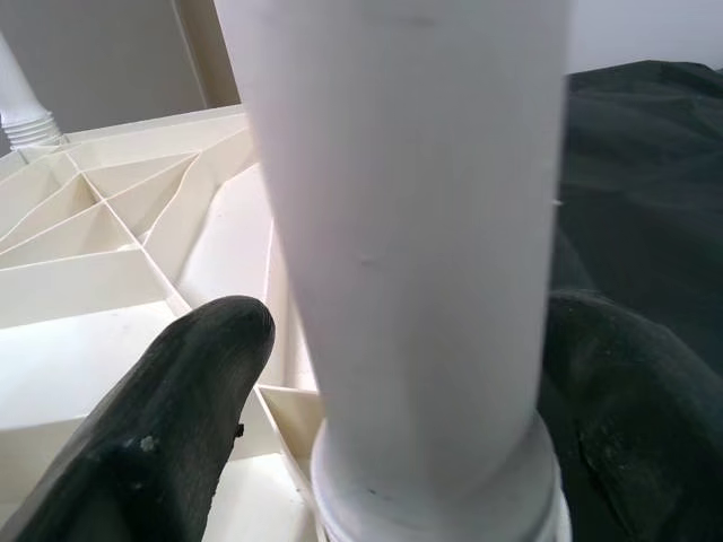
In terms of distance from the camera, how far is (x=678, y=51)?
1.398 feet

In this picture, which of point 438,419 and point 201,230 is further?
point 201,230

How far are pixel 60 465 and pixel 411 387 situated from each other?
0.046 metres

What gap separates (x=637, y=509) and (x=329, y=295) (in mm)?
53

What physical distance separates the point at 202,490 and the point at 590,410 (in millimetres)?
60

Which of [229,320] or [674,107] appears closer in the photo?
[229,320]

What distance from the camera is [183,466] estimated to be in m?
0.061

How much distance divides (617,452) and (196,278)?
232 mm

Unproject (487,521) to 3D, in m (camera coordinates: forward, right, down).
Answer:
(0.073, 0.020, 0.041)

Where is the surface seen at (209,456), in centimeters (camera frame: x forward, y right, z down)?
(6.9, -2.3, 2.9)

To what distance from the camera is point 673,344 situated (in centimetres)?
6.7

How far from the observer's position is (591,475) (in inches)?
2.81

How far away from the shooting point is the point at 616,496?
2.64 inches

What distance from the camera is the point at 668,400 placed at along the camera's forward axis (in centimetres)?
6.0

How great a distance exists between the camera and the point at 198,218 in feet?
1.023

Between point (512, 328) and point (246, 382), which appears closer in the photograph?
point (512, 328)

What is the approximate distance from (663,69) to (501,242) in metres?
0.479

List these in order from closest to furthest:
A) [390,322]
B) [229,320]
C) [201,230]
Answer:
1. [390,322]
2. [229,320]
3. [201,230]

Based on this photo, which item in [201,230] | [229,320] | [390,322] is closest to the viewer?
[390,322]

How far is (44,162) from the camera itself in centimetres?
39.1

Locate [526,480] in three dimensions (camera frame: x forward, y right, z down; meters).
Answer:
(0.075, 0.028, 0.036)

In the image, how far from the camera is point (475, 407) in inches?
2.59
